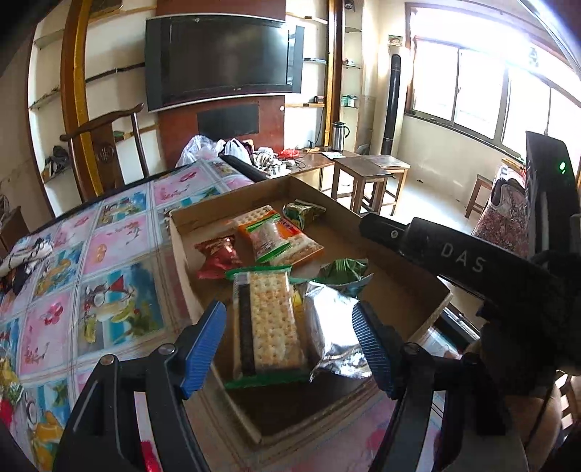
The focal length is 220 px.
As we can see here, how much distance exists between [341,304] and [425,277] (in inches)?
3.90

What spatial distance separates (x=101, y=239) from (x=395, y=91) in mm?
2855

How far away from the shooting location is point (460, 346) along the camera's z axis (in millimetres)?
162

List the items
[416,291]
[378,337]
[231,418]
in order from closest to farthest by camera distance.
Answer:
[378,337], [231,418], [416,291]

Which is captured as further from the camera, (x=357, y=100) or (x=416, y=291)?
(x=357, y=100)

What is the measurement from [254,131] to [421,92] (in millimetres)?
2275

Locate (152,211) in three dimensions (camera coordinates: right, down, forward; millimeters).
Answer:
(-265, -63, 370)

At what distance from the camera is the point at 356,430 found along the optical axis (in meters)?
0.122

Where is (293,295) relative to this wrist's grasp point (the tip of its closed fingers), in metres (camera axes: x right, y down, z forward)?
(0.004, 0.006, 0.043)

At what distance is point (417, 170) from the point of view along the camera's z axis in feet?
8.216

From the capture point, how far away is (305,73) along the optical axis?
1645mm

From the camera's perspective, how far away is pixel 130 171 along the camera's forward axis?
120.5 centimetres

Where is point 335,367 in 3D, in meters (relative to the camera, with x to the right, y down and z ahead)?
(0.029, 0.078, 0.124)

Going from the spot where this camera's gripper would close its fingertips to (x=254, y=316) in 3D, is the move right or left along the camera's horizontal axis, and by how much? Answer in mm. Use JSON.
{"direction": "left", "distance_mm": 25}

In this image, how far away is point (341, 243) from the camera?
0.277 m

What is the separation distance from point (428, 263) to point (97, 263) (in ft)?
1.313

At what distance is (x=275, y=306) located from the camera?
0.542ft

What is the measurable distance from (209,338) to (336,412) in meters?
0.091

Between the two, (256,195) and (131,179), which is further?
(131,179)

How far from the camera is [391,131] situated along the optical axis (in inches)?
87.68

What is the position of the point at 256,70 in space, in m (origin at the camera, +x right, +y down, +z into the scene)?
(-0.241, -1.289, 1.280)

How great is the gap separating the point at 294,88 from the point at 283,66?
22.8 cm

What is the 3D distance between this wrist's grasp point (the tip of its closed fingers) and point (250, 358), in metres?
0.049

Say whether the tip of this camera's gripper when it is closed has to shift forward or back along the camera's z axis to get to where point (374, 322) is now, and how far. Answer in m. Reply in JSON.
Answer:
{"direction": "back", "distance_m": 0.041}

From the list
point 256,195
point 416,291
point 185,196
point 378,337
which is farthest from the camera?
point 185,196

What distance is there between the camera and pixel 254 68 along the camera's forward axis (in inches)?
49.52

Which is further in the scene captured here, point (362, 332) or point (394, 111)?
point (394, 111)
